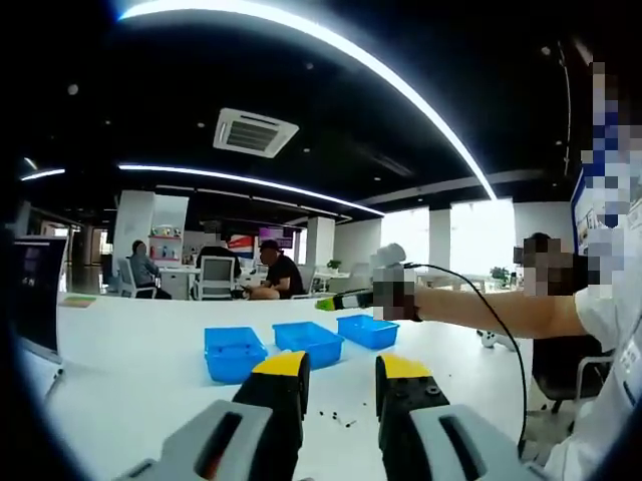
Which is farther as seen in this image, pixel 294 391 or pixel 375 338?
pixel 375 338

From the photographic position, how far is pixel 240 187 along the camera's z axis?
4.295 metres

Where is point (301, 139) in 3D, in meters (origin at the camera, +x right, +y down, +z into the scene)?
(-0.490, -1.678, 2.593)

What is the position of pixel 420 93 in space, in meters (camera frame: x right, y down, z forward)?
(0.807, -1.594, 1.443)

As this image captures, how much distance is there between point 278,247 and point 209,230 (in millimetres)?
3430

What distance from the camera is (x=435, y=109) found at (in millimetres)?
1603

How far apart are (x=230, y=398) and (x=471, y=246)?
502.3 cm

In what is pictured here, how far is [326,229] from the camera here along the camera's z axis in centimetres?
558.8

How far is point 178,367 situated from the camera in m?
0.295

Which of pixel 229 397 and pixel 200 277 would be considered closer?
pixel 229 397

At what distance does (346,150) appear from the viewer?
2.926m

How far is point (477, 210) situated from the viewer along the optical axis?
13.046 feet

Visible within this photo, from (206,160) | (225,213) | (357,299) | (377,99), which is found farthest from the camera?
(225,213)

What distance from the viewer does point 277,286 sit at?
7.473ft

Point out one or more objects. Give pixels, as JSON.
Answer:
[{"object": "cable", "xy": [499, 320]}]

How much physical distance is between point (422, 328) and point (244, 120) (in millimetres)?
2447

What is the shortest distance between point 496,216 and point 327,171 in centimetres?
376.4

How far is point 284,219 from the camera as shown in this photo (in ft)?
18.081
